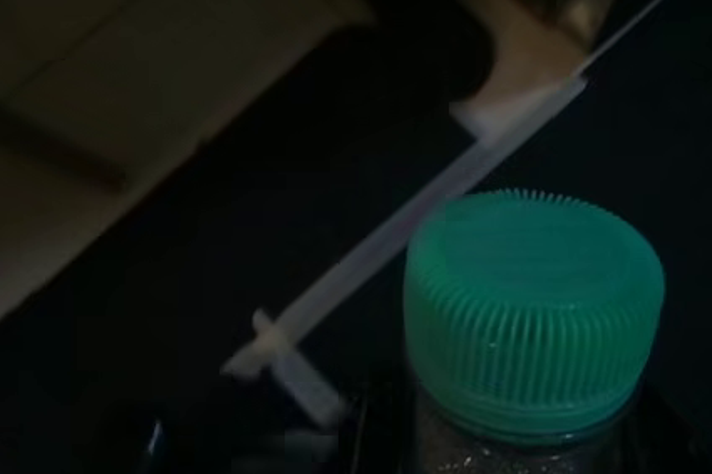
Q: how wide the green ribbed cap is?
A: 0.026 meters
